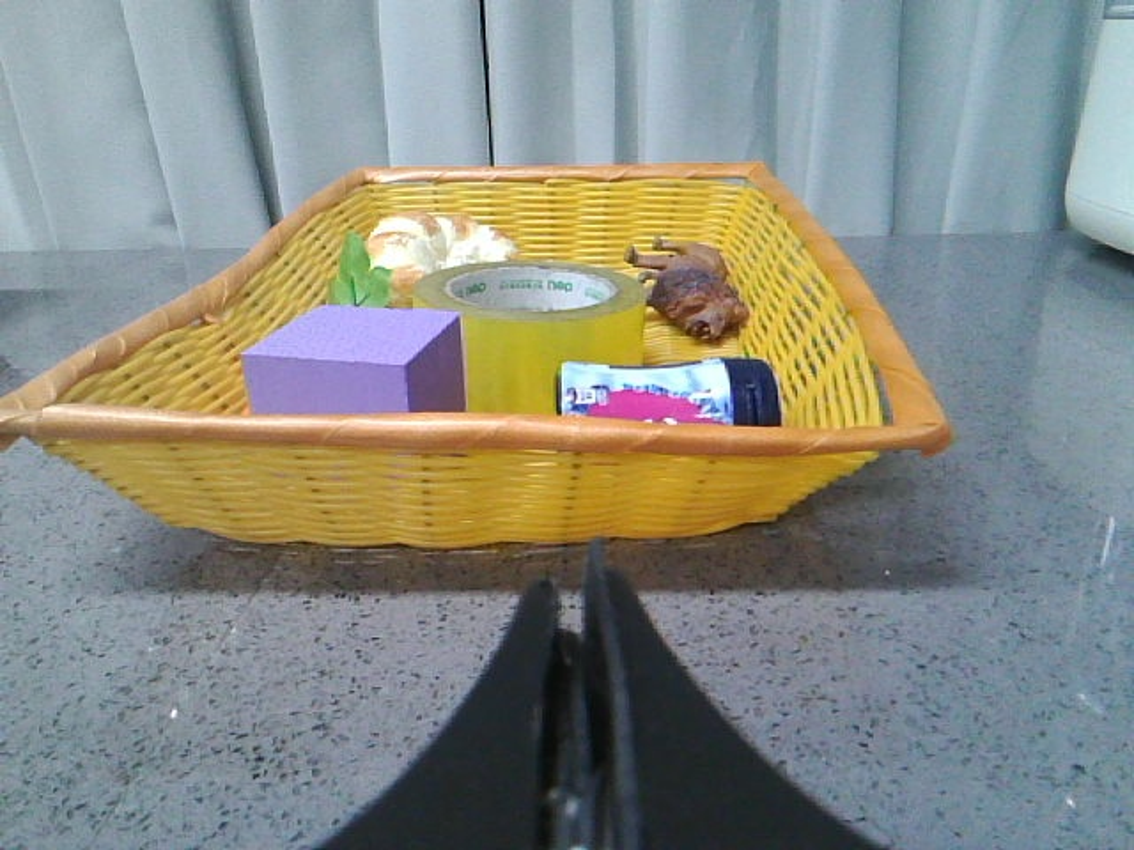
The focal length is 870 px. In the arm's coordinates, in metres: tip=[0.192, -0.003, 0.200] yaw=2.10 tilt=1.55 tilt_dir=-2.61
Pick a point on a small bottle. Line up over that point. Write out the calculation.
Small bottle: pixel (668, 392)
Where the gripper would land: below the picture
Offset right in the picture ≈ 0.030 m
Offset up in the picture ≈ 0.191 m
Picture right, in the arm's axes = (cos(yaw), sin(yaw)) = (cos(2.10), sin(2.10)) = (-0.505, 0.863)
Picture up, in the arm's axes = (-sin(yaw), cos(yaw)) = (-0.863, -0.505)
Move = offset right × picture right + offset up × picture up = 0.030 × (-0.505, 0.863) + 0.191 × (-0.863, -0.505) = (-0.180, -0.071) m
Target = tip + move = (0.192, -0.003) + (-0.180, -0.071) = (0.012, -0.074) m
Distance to move = √((-0.180)² + (-0.071)²) = 0.193 m
Lined up before the move (within 0.02 m)? 0.193 ≥ 0.02, so no
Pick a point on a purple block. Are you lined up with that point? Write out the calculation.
Purple block: pixel (357, 362)
Where the gripper would land: below the picture
Offset right in the picture ≈ -0.073 m
Offset up in the picture ≈ 0.180 m
Picture right, in the arm's axes = (cos(yaw), sin(yaw)) = (cos(2.10), sin(2.10)) = (-0.505, 0.863)
Picture up, in the arm's axes = (-sin(yaw), cos(yaw)) = (-0.863, -0.505)
Move = offset right × picture right + offset up × picture up = -0.073 × (-0.505, 0.863) + 0.180 × (-0.863, -0.505) = (-0.118, -0.154) m
Target = tip + move = (0.192, -0.003) + (-0.118, -0.154) = (0.074, -0.157) m
Distance to move = √((-0.118)² + (-0.154)²) = 0.194 m
Lined up (within 0.02 m)? 0.194 ≥ 0.02, so no
